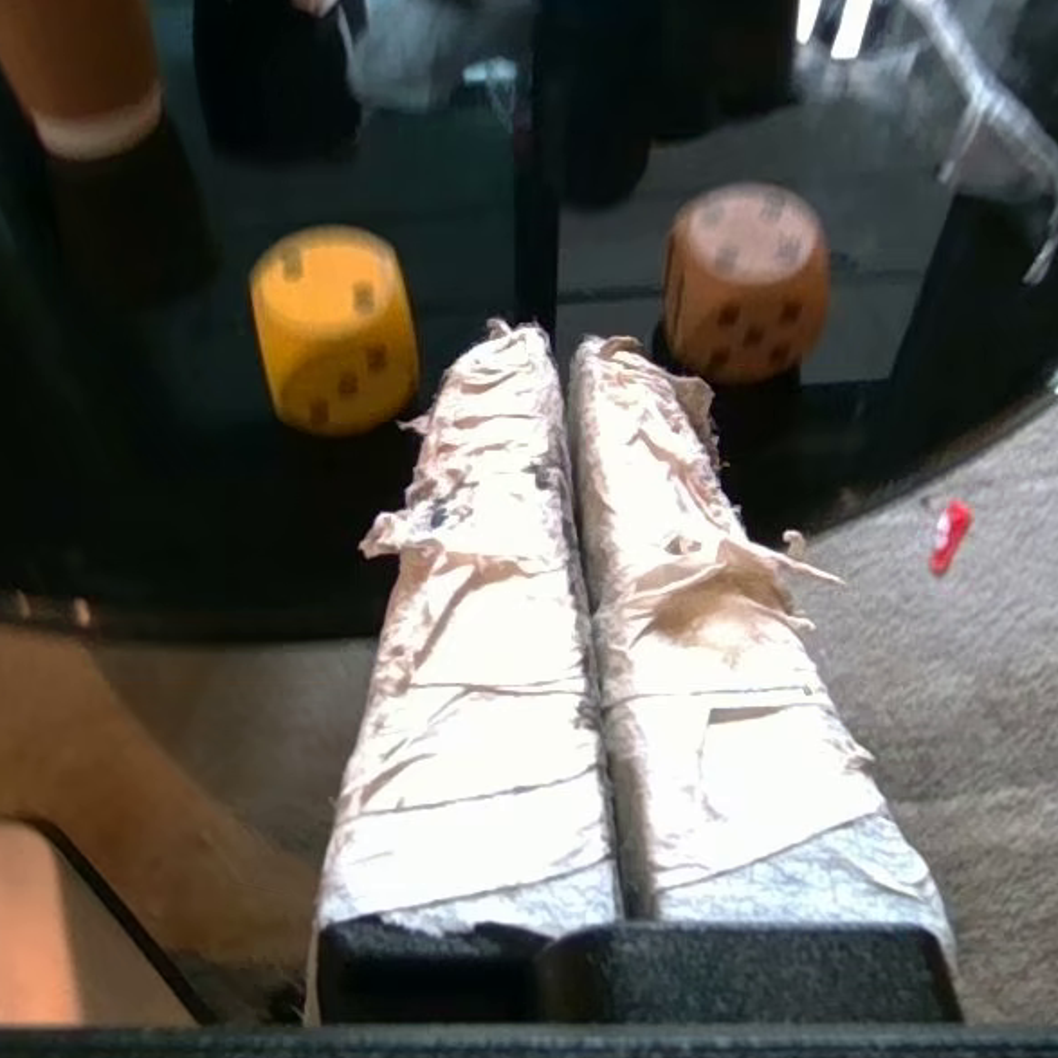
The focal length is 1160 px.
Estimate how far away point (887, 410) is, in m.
0.415
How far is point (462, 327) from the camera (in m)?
0.448
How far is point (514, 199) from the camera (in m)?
0.492
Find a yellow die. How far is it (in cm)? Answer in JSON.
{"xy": [323, 280], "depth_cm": 39.3}
